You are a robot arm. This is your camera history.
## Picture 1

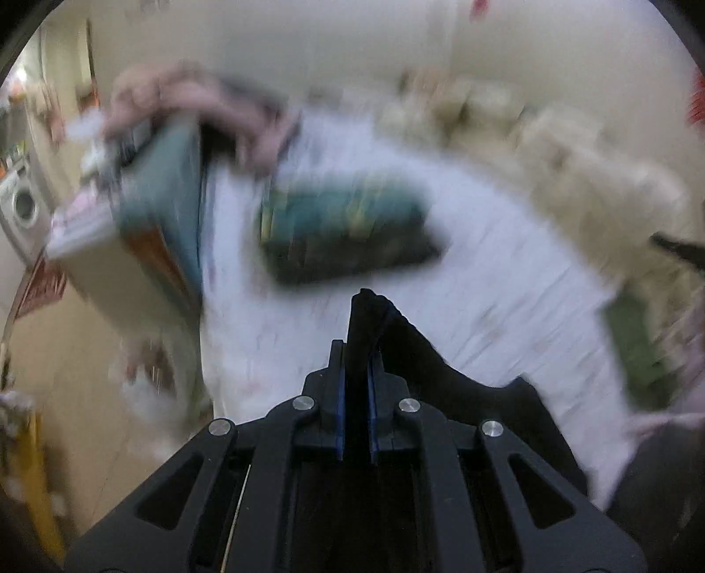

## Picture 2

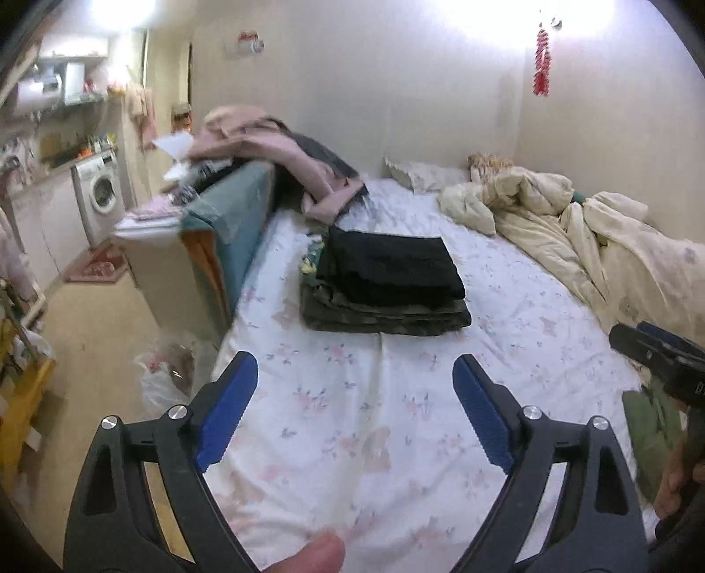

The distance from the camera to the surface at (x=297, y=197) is 99.5 centimetres.
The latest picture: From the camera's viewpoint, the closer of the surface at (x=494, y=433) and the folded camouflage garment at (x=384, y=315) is the surface at (x=494, y=433).
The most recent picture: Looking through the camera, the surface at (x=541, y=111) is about 109.0 centimetres away.
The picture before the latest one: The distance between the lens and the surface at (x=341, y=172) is 71.4 centimetres.
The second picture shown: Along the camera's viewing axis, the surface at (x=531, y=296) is 60.1 centimetres out.
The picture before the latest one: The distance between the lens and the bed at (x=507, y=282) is 49.2 centimetres.
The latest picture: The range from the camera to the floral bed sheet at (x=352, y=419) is 34.6 centimetres.
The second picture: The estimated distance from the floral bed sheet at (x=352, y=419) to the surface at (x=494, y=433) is 31.4 centimetres.
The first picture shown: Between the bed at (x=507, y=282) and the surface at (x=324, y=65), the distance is 137.1 centimetres.
